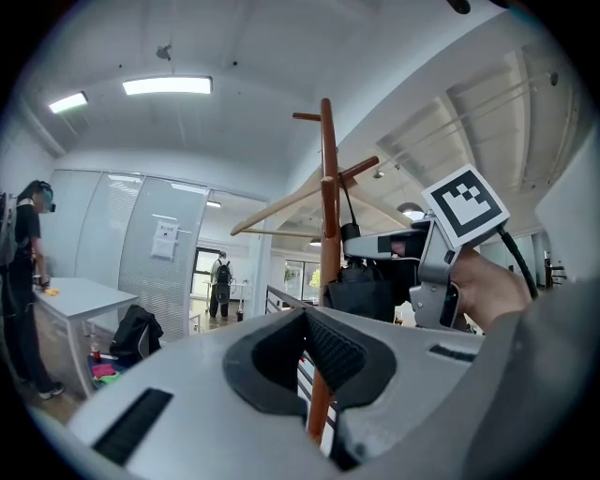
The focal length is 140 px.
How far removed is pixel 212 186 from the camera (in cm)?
191.1

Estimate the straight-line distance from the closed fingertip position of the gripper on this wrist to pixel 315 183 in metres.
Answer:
0.229

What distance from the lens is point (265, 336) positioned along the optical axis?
0.222 feet

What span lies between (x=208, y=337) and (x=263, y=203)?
2.364 meters

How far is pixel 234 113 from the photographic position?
1740 millimetres

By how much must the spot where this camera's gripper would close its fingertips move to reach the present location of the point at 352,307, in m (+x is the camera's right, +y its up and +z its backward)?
(0.056, -0.032, -0.053)

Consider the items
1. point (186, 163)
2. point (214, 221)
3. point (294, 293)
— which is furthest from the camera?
point (294, 293)

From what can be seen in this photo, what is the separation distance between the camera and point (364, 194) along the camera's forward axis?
9.94 inches

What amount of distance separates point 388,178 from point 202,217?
401.6 cm

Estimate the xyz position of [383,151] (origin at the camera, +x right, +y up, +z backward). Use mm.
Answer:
(1598, 1696, -2245)

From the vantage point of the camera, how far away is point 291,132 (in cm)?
217.3

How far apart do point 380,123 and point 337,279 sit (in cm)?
102.6

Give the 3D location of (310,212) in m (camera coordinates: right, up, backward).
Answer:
(0.328, 0.896, -4.644)

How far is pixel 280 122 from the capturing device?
1.976m

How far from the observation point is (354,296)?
0.545ft

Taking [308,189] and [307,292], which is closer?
[308,189]

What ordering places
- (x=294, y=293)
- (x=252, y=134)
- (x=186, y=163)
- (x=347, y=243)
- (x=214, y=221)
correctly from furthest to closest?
(x=294, y=293)
(x=214, y=221)
(x=252, y=134)
(x=186, y=163)
(x=347, y=243)

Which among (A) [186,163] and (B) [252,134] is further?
(B) [252,134]

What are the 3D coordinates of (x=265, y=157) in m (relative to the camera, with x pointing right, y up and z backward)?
(-0.658, 1.545, -2.399)

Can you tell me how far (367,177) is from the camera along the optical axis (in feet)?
10.341

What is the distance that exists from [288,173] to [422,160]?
3021 mm

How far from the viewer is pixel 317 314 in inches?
3.68

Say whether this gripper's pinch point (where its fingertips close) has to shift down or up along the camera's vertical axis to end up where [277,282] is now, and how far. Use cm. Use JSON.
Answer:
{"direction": "down", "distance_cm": 151.2}

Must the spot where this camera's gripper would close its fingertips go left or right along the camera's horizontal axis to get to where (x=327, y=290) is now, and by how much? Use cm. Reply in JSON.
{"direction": "right", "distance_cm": 3.0}

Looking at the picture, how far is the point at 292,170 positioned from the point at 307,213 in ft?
8.132

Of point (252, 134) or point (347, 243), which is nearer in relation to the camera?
point (347, 243)

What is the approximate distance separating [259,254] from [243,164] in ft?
5.183
